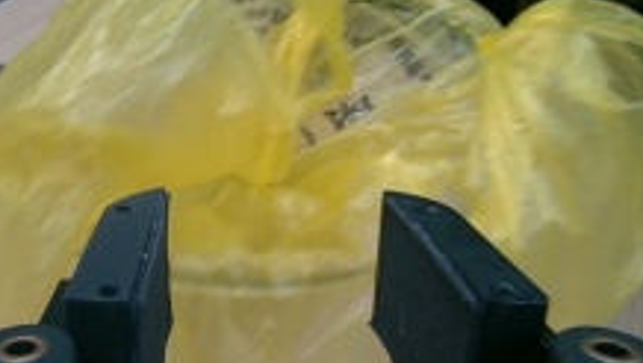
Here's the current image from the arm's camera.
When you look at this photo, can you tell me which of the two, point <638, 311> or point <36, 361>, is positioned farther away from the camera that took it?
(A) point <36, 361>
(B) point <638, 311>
(B)

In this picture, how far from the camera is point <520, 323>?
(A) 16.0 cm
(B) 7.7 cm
(B)

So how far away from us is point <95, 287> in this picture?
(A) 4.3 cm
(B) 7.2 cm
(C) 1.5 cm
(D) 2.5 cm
(B)

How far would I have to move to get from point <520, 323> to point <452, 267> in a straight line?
1.1 cm.

